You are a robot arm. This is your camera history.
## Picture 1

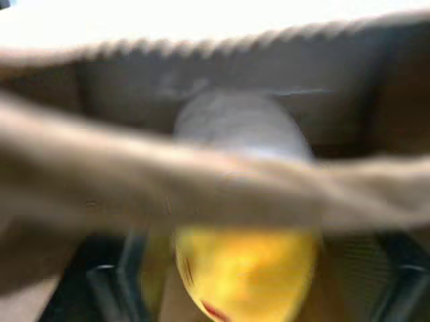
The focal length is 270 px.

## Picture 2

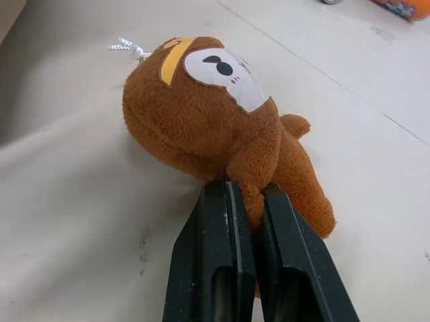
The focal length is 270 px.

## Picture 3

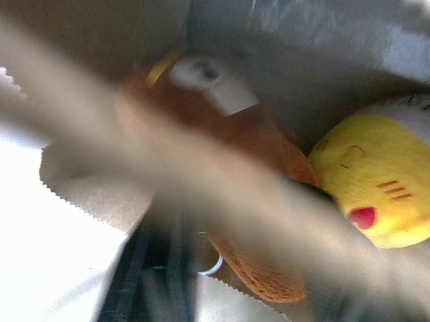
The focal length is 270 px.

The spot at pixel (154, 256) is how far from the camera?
I'd estimate 6.1 centimeters.
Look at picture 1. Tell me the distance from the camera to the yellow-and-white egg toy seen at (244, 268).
The depth is 6.8 centimeters.
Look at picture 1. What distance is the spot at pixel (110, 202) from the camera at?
About 7.1 centimeters from the camera.
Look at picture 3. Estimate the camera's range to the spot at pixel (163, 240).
That's 6.5 centimeters.
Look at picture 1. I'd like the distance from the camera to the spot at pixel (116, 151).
7.6 centimeters from the camera.
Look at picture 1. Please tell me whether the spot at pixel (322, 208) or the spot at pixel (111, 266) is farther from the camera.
I think the spot at pixel (322, 208).
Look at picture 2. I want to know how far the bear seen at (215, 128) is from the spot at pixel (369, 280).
About 10.1 centimeters, straight-line.
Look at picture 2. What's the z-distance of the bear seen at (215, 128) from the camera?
About 9.5 centimeters from the camera.
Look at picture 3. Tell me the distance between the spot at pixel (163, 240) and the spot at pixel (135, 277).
approx 1.0 centimeters
